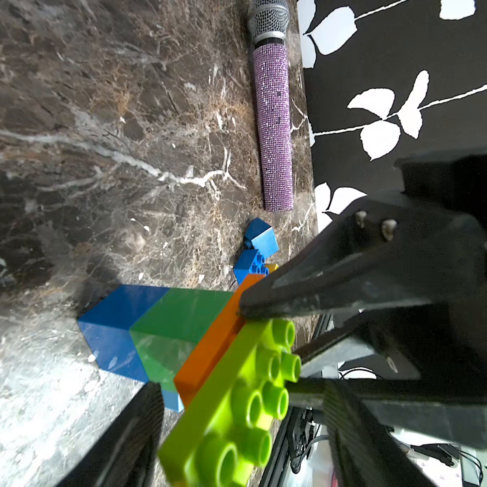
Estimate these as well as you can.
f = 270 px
**Question:** How far is the toy block located at column 218, row 443 from where the fingertips are in cm? Answer in JSON.
**Answer:** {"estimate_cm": 2.8}

